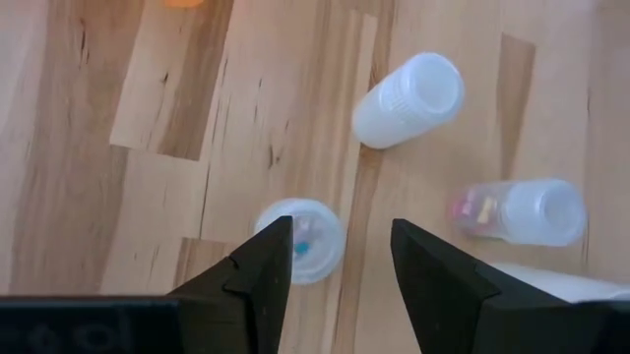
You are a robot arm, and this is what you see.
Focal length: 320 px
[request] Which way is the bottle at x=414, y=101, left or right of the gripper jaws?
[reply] Right, no doubt.
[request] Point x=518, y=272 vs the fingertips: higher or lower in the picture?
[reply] In the picture, point x=518, y=272 appears lower than the fingertips.
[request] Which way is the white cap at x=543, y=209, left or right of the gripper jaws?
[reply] Right, no doubt.
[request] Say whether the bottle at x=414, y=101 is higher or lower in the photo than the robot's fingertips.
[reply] The bottle at x=414, y=101 is higher in the photo.
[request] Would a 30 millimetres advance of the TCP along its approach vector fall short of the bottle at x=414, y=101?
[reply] yes
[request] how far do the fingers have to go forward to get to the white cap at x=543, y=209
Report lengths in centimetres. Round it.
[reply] Still 4 centimetres.
